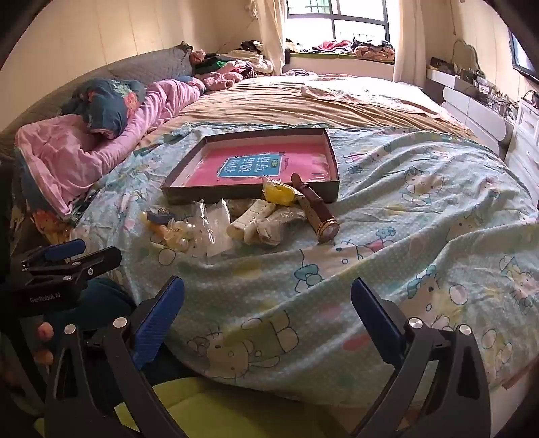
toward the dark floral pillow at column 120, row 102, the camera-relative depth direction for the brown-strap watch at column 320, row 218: farther
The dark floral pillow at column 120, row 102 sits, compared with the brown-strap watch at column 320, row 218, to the left in the photo.
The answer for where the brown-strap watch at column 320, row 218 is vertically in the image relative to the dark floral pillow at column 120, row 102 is down.
